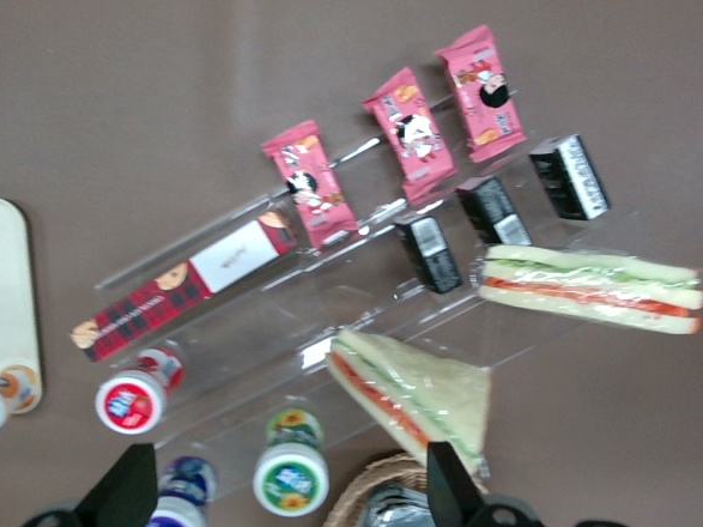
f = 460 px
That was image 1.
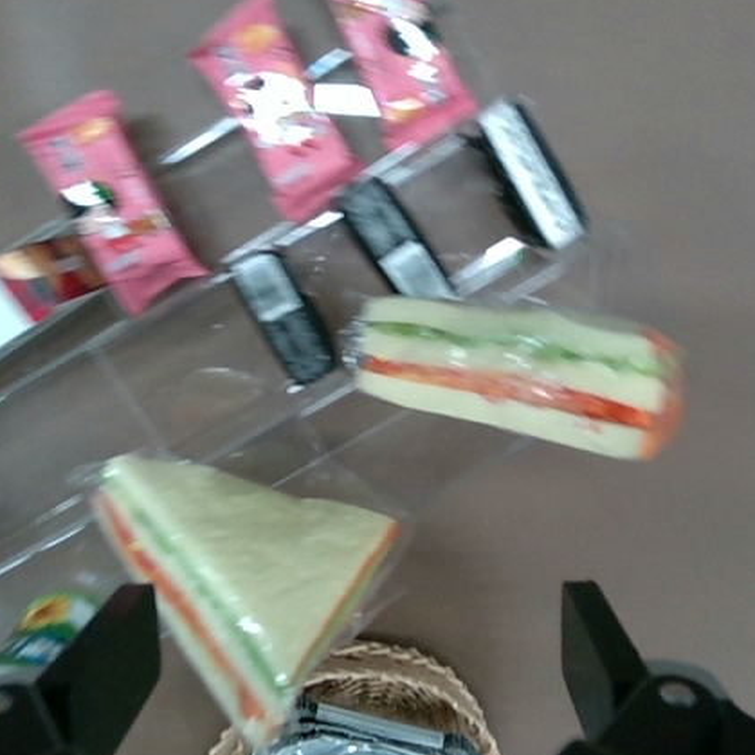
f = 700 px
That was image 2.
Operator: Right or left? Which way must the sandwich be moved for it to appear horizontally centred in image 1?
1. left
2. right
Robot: 1
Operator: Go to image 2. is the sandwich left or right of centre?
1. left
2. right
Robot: 1
